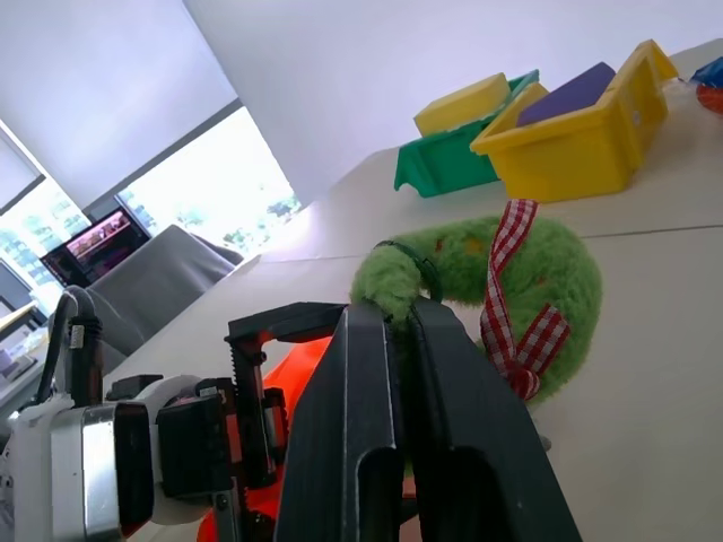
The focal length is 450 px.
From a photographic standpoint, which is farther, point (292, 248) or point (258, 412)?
point (292, 248)

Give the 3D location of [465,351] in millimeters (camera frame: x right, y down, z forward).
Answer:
(18, 14, 74)

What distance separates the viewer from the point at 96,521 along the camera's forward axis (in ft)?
0.445

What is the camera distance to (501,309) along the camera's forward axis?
0.311ft

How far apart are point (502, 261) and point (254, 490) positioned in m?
0.163

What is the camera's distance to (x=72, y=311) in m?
0.173

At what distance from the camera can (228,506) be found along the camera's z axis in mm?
173

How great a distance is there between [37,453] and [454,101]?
48.4 centimetres

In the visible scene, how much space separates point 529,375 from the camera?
0.299 feet

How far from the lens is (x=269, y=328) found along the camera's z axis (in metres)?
0.203

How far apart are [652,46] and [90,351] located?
0.487m

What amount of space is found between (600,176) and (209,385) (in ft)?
1.113

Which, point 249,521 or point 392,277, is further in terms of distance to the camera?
point 249,521

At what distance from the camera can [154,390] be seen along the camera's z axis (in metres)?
0.186

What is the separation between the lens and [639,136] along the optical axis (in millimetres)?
372

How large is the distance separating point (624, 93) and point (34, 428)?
421mm

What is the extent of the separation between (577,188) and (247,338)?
316 mm

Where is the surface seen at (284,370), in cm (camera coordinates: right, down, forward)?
(-5.8, 8.1, 35.9)

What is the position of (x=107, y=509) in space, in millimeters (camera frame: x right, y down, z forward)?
(-78, 75, 137)

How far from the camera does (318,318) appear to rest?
0.195 m

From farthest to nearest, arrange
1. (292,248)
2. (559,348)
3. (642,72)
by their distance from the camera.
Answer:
1. (292,248)
2. (642,72)
3. (559,348)

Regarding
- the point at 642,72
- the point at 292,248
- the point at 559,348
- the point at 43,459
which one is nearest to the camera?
the point at 559,348

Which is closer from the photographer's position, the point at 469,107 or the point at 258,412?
the point at 258,412
